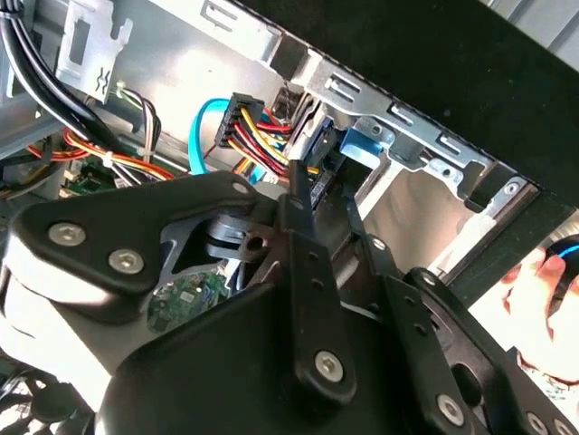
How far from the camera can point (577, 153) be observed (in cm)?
12.6

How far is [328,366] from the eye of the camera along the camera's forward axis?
66 millimetres

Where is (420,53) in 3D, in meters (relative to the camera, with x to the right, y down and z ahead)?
(0.042, -0.051, 0.112)

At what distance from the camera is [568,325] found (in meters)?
0.309

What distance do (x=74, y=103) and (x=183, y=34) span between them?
0.116 metres

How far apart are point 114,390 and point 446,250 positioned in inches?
5.59

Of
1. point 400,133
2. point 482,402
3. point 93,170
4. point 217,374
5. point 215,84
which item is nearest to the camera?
point 217,374

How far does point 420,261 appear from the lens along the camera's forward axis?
20.4 cm

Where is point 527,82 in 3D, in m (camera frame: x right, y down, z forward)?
(0.078, -0.043, 0.115)

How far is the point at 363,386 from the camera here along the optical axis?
73 millimetres

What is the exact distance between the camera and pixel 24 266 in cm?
6.6

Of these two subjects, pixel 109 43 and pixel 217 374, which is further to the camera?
pixel 109 43

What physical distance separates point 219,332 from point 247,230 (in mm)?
44

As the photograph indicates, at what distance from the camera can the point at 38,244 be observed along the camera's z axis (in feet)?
0.214

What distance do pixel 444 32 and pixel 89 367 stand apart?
0.127 meters

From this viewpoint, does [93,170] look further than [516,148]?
Yes

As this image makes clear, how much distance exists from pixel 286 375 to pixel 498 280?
5.08 inches

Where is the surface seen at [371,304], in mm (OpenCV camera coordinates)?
(24, 25, 102)

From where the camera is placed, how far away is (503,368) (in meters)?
0.091

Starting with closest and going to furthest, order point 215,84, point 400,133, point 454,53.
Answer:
1. point 454,53
2. point 400,133
3. point 215,84

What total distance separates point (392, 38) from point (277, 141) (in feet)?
0.297

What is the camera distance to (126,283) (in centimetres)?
6.7

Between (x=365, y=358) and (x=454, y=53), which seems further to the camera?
(x=454, y=53)
